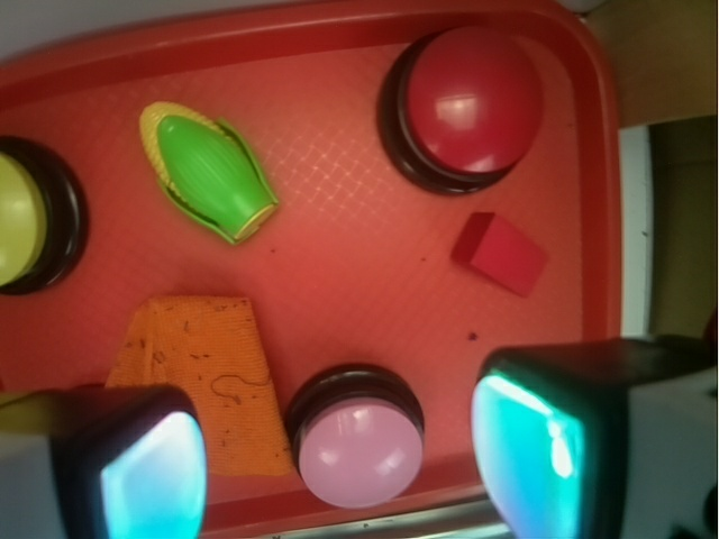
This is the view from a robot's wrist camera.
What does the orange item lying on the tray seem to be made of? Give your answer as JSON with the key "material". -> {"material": "fabric"}
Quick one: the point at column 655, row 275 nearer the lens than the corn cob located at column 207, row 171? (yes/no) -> no
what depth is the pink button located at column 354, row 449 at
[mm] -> ~196 millimetres
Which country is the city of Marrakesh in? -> Marrakesh is in Morocco.
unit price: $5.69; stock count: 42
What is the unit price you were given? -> $5.69
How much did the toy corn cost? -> Can't tell from the photo.
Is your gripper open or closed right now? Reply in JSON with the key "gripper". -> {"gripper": "open"}
